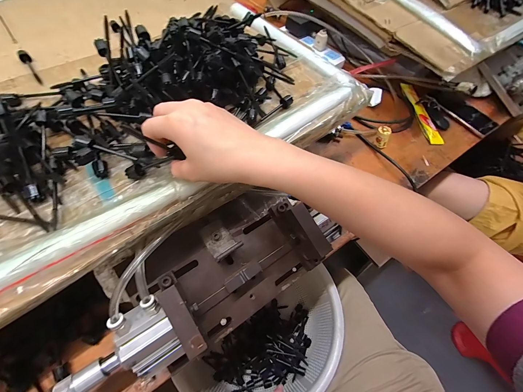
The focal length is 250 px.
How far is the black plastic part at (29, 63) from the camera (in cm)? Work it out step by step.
Opposite edges: (17, 51), (43, 83)
Real span ≈ 6.2 cm
Span in pixels = √((43 - 17)² + (83 - 51)²) = 41 px
Distance from the camera = focal length × real span / span in pixels = 250 × 6.2 / 41 = 37.8 cm
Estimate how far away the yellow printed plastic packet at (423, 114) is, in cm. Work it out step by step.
Opposite edges: (401, 83), (438, 145)
Real span ≈ 17.1 cm
Span in pixels = √((438 - 401)² + (145 - 83)²) = 72 px
Distance from the camera = focal length × real span / span in pixels = 250 × 17.1 / 72 = 59.4 cm
